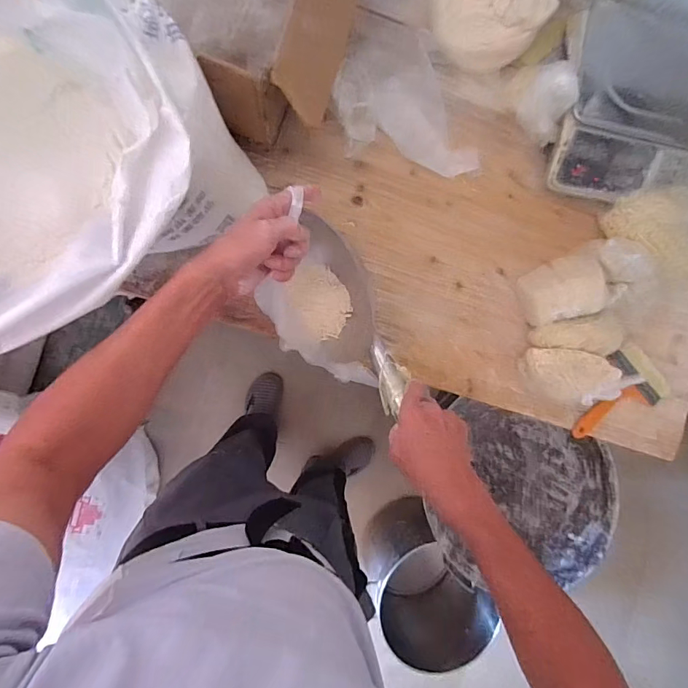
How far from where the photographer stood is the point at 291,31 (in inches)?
21.95

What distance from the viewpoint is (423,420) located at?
487 millimetres

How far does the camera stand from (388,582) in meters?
1.15

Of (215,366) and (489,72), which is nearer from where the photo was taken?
(489,72)

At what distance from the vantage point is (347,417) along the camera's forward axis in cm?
146.3

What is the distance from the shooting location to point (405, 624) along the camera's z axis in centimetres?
113.2

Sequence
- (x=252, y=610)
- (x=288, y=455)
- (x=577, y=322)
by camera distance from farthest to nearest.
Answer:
(x=288, y=455), (x=577, y=322), (x=252, y=610)

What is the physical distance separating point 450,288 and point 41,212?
2.056 feet

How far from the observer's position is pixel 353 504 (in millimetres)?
1446

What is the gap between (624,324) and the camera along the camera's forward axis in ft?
2.57

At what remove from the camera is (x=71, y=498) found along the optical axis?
38.3 cm

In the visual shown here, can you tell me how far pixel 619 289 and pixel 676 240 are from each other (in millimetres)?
128

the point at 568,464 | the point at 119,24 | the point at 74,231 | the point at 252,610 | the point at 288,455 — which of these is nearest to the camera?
the point at 252,610

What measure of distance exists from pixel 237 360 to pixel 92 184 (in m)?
1.08

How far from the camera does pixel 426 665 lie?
1.11 metres

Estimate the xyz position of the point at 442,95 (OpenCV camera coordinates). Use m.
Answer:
(0.191, -0.480, 0.787)

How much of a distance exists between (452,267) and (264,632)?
2.168 ft

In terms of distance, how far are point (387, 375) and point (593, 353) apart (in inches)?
17.09

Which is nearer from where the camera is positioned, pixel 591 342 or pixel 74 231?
pixel 74 231

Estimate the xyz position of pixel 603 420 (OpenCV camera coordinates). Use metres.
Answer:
(0.498, 0.145, 0.801)

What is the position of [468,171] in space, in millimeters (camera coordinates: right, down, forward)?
(238, -331, 786)

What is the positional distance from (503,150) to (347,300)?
44.1 centimetres
